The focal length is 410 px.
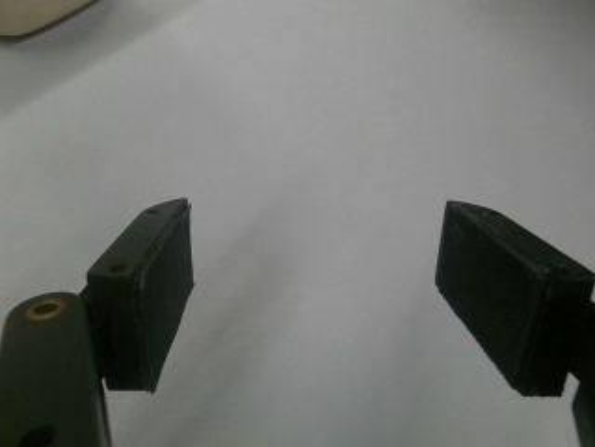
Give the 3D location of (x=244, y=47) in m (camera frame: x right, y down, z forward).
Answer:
(-0.029, -0.095, 0.217)

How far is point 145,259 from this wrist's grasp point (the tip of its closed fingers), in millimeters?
50

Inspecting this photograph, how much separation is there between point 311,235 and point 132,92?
108mm

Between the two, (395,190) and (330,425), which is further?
(395,190)

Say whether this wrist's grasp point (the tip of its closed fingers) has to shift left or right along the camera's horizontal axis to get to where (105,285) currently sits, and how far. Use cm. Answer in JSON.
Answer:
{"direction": "left", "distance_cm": 3.7}

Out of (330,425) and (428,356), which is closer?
(330,425)

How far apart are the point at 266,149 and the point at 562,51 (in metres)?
0.24

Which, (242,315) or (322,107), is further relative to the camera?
(322,107)

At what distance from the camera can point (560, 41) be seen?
293 mm

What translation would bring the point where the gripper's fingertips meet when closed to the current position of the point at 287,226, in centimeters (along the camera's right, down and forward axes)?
(-0.8, -0.1, 6.3)

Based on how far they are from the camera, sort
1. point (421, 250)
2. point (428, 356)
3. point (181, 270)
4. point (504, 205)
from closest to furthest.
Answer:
point (181, 270)
point (428, 356)
point (421, 250)
point (504, 205)

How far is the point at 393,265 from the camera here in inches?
7.07

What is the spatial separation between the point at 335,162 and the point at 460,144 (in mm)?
76

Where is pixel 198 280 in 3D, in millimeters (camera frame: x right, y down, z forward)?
(-39, 22, 155)

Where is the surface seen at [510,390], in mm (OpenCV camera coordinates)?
(86, 67, 167)

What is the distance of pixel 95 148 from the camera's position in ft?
0.56

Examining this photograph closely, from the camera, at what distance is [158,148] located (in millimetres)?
177

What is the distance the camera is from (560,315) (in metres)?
0.07

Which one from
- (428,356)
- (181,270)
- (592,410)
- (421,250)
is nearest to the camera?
(592,410)

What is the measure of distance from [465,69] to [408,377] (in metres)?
0.19

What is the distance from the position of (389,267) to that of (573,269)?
10.6cm

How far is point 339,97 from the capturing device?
0.22 m

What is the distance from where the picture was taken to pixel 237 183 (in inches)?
7.03

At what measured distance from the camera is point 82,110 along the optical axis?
176 mm

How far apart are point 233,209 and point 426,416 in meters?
0.11

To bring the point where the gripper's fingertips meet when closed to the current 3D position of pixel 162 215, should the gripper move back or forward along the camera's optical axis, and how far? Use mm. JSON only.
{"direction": "back", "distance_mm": 19}

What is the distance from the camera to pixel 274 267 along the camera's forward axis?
16.5 cm
